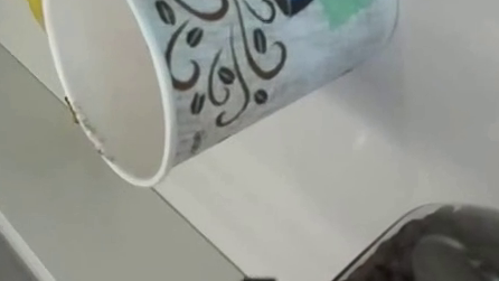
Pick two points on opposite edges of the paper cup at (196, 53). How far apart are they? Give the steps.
Physical size ≈ 13.0 cm
Edges: (56, 66), (388, 37)
Size in pixels = √((388 − 56)² + (66 − 37)²) = 333 px
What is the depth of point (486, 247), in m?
0.233
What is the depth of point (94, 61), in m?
0.319
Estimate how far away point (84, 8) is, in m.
0.306
